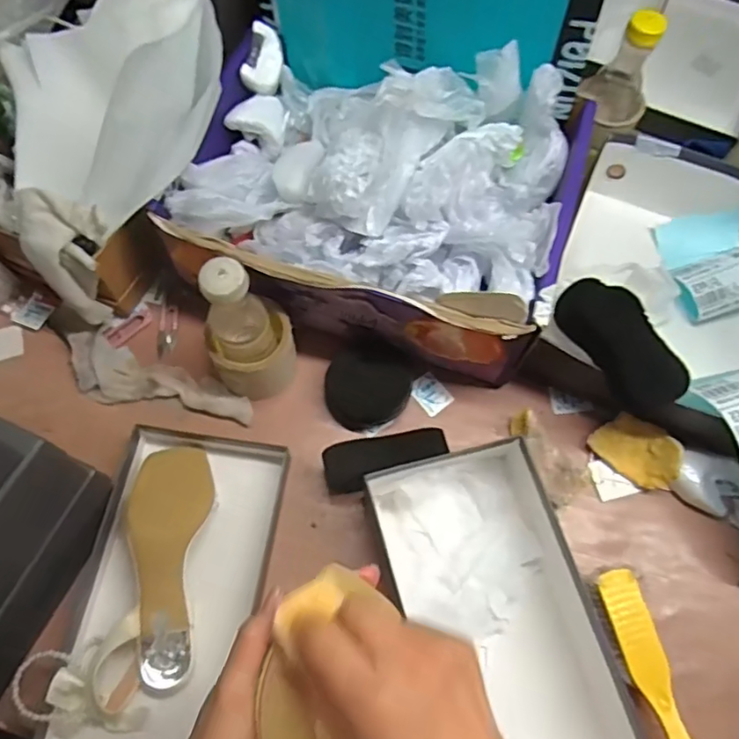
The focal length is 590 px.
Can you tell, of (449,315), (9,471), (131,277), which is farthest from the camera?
(131,277)

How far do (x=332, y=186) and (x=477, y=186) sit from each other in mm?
145

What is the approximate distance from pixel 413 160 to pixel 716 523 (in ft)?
1.60

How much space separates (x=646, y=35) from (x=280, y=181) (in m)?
0.43

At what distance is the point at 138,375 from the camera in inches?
26.16

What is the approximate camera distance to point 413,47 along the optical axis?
642 millimetres

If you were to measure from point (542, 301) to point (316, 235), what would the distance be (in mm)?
231

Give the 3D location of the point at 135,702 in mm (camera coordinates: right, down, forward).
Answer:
(-208, 295, 527)

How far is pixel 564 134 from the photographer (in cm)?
63.4

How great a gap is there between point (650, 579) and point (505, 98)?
20.05 inches

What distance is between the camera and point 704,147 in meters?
0.78

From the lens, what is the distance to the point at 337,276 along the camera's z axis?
563mm

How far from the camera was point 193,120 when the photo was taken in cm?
65.2

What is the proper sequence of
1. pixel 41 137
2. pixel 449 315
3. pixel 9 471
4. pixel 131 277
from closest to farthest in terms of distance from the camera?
pixel 9 471 < pixel 449 315 < pixel 41 137 < pixel 131 277

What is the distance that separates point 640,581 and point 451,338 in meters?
0.30

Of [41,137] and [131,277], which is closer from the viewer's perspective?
[41,137]

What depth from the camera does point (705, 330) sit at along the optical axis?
2.481 ft

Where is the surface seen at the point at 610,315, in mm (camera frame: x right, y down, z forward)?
(238, -53, 586)

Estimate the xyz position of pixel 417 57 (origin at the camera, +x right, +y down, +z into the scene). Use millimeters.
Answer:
(52, -341, 650)

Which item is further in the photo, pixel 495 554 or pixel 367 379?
pixel 367 379

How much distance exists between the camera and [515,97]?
61.4 cm

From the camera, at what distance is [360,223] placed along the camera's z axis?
1.948 feet

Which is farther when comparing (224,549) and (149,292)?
(149,292)
